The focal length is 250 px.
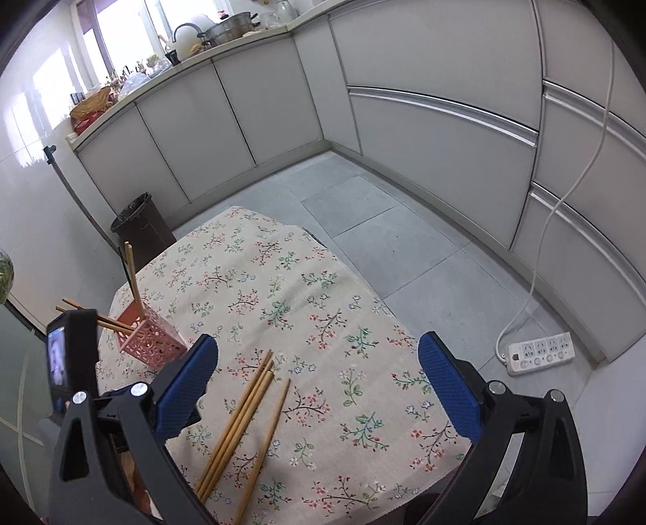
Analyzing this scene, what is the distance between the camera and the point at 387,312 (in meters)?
0.323

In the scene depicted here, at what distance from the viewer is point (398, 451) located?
0.644 ft

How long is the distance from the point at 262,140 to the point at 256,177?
21.3cm

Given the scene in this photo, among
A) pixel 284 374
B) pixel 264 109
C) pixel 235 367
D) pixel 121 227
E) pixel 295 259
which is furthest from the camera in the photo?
pixel 264 109

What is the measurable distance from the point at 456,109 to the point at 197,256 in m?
0.688

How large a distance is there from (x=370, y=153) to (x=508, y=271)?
0.693m

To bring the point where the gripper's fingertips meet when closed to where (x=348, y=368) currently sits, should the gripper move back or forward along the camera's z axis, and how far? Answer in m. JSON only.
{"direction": "forward", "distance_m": 0.148}

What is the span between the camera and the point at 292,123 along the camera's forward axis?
113.7 centimetres

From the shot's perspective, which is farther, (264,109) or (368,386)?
(264,109)

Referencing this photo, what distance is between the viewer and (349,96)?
2.628 feet

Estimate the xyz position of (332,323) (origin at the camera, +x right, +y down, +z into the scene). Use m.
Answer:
(0.018, 0.074, 0.323)

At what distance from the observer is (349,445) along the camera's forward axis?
0.215m

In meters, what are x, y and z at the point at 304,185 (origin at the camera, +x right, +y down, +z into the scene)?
(-0.067, -0.384, 1.123)

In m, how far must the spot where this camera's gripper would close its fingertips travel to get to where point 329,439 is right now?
0.180

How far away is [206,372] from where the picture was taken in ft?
0.307

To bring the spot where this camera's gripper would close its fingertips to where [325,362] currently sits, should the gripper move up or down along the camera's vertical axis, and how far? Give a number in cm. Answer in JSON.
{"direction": "down", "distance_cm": 8.0}

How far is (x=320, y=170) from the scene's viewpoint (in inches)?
46.67

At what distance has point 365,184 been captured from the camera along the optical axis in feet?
3.283

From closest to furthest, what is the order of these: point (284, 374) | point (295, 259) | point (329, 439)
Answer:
point (329, 439) < point (284, 374) < point (295, 259)

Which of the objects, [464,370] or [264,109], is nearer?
[464,370]

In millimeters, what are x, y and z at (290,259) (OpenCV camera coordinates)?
(-47, -14, 424)

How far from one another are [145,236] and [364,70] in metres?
1.104

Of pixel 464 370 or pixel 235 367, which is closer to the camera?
pixel 464 370

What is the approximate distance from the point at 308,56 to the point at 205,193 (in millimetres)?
868

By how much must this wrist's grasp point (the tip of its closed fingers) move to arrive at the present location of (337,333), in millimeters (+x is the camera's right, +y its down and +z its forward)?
(23, 48, 181)

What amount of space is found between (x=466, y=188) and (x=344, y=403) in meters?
0.602

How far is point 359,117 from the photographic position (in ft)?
2.734
